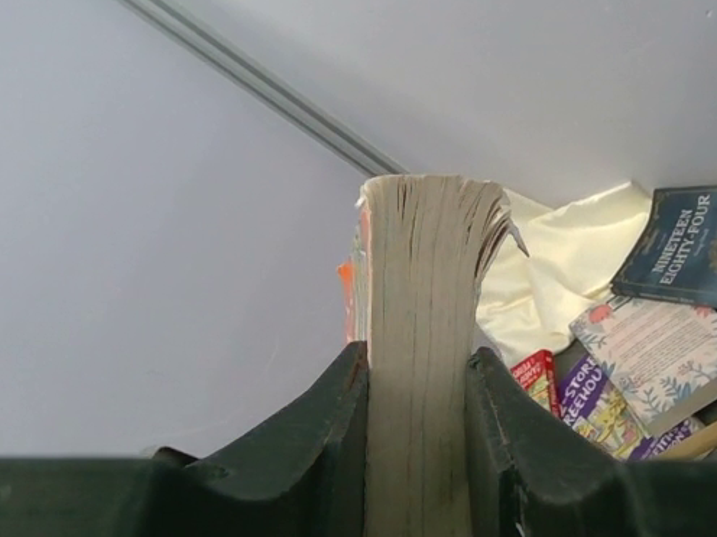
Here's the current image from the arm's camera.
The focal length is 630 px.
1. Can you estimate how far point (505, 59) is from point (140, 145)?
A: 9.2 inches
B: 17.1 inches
B: 17.1 inches
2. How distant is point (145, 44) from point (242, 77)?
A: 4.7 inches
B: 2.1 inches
A: 4.7 inches
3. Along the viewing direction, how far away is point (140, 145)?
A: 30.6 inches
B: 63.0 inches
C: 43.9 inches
A: 30.6 inches
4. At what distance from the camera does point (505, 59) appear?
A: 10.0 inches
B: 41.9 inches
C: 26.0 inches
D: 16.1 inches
C: 26.0 inches
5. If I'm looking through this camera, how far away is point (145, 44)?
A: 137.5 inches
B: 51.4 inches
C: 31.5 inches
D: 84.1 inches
C: 31.5 inches
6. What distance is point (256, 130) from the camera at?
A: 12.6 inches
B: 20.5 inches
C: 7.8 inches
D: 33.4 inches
D: 33.4 inches
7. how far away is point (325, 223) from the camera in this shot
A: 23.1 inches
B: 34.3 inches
B: 34.3 inches
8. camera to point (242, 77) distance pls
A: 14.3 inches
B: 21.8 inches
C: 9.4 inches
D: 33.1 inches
D: 33.1 inches
